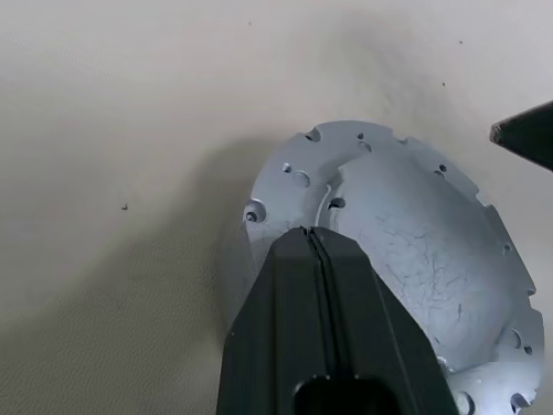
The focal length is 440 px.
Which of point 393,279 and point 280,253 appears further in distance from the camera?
point 393,279

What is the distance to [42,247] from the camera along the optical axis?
10.7 centimetres

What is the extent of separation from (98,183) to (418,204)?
91 mm

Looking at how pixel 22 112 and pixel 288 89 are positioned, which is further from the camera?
pixel 288 89

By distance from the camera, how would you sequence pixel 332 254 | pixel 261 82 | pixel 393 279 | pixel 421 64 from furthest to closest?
1. pixel 421 64
2. pixel 261 82
3. pixel 393 279
4. pixel 332 254

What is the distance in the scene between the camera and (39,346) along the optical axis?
98mm

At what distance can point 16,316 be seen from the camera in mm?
98

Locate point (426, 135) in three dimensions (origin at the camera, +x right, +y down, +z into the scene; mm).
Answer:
(69, -33, 199)

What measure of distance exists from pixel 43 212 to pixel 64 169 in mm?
14

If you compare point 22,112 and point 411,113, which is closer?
point 22,112

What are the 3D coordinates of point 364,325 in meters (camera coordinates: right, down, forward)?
(0.012, 0.017, 0.062)

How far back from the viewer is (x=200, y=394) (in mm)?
108

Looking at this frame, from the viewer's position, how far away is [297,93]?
0.17m

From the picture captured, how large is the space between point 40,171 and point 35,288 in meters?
0.03

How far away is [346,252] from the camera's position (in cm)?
7.8

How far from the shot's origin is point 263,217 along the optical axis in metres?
0.11

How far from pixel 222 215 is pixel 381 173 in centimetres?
4.9

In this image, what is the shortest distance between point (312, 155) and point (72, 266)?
7.1 centimetres

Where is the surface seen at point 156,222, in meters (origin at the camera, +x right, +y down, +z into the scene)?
(-0.034, 0.004, 0.123)

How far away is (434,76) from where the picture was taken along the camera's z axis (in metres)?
0.22

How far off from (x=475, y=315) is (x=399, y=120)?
0.10 metres

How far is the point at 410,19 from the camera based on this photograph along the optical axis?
0.24m

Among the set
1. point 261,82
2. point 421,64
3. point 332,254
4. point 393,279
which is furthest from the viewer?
point 421,64
